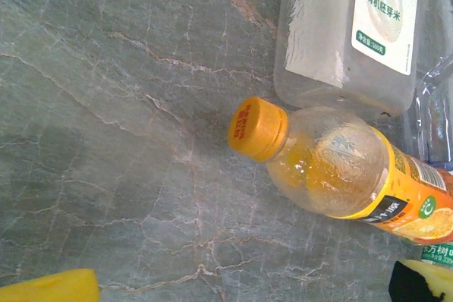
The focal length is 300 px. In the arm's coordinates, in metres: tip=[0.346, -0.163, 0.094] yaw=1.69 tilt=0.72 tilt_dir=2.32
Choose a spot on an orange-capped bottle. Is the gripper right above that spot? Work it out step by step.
Orange-capped bottle: at (357, 173)
Spot straight below the gripper: (157, 224)
Error right in the image ≈ 0.092 m
Error up in the image ≈ 0.025 m
Image right, in the arm's axes = (cos(yaw), sin(yaw)) = (cos(1.69), sin(1.69)) = (-0.119, 0.993)
Image up, in the arm's axes = (-sin(yaw), cos(yaw)) = (-0.993, -0.119)
Move = error right · image right + error up · image up = 0.092 · (-0.119, 0.993) + 0.025 · (-0.993, -0.119) = (-0.036, 0.088) m
New position = tip + move = (0.346, -0.163) + (-0.036, 0.088) = (0.310, -0.075) m
Distance to move = √((-0.036)² + 0.088²) = 0.095 m
Lined up (within 0.02 m)? 0.095 ≥ 0.02, so no
